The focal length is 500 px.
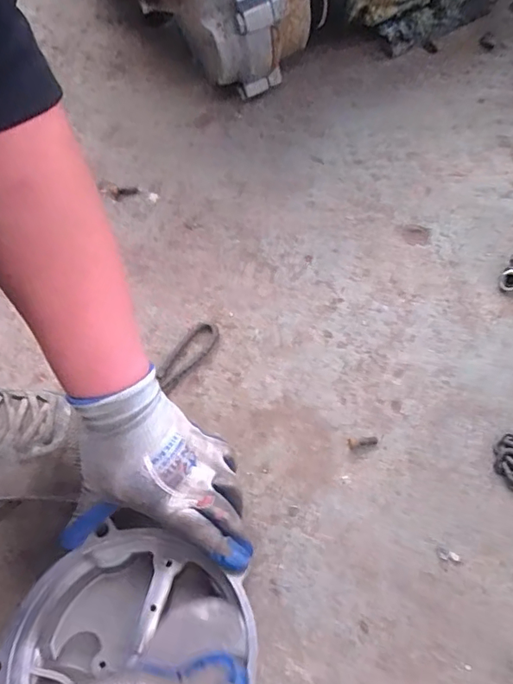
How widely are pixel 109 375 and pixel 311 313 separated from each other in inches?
10.09

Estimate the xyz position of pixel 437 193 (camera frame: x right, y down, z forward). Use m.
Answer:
(0.226, -0.182, 0.614)

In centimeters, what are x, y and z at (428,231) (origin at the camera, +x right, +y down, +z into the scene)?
(20.9, -13.1, 59.5)

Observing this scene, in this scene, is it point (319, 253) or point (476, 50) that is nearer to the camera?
point (319, 253)

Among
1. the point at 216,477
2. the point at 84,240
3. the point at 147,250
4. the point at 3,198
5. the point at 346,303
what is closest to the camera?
the point at 3,198

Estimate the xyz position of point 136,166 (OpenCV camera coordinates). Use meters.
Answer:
(-0.148, -0.219, 0.662)

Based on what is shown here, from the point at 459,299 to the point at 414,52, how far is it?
1.186 ft

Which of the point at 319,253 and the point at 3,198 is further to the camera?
the point at 319,253

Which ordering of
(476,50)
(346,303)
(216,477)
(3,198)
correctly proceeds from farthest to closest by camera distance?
(476,50) > (346,303) > (216,477) > (3,198)

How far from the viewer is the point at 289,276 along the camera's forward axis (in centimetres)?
58.5

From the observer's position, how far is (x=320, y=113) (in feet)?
2.165

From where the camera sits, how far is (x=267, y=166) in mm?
648

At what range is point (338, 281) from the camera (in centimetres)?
57.5

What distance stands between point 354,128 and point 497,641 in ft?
1.965

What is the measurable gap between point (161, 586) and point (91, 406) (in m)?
0.182

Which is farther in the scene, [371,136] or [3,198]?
[371,136]

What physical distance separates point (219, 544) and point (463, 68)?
676 millimetres

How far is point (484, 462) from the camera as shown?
0.484 m

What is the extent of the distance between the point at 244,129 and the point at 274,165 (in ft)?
0.205

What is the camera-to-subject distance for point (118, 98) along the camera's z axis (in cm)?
71.9

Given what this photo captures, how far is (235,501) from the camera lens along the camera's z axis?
43.9 cm

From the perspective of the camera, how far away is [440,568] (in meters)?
0.451

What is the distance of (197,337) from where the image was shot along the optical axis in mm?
570
